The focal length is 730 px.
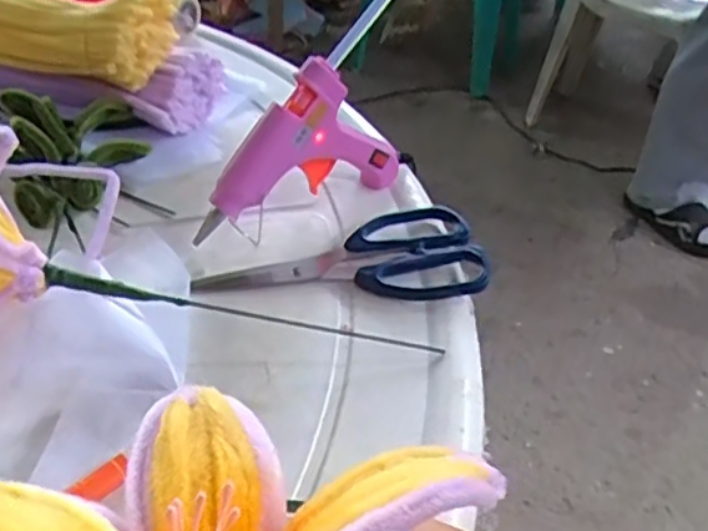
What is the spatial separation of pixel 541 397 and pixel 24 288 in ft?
3.841

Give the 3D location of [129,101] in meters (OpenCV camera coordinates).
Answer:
(-0.153, -0.111, 0.495)

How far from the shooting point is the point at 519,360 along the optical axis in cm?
144.9

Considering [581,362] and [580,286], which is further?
[580,286]

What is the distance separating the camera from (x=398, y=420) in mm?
343

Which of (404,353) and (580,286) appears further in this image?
(580,286)

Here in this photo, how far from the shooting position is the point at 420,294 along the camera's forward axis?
0.399 m

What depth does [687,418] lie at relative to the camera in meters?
1.266

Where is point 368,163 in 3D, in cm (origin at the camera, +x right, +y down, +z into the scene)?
(0.9, -6.4, 45.9)

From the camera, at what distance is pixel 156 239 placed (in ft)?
1.307

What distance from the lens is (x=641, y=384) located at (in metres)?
1.308

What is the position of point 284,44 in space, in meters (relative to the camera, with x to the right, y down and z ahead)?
(-0.237, -0.758, 2.493)

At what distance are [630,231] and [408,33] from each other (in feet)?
3.214

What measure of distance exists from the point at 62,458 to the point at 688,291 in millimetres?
1487

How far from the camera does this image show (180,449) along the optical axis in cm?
17.2

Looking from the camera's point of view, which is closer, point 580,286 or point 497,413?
point 497,413

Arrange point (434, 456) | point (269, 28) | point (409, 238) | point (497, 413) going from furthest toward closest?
point (269, 28) > point (497, 413) > point (409, 238) > point (434, 456)

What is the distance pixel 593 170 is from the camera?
1798 mm

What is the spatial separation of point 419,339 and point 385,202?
0.125 meters

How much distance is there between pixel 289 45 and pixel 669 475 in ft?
6.108

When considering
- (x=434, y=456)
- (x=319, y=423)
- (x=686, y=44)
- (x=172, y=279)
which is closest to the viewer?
(x=434, y=456)

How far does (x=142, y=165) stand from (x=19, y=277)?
0.552ft

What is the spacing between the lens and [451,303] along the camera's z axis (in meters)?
0.399
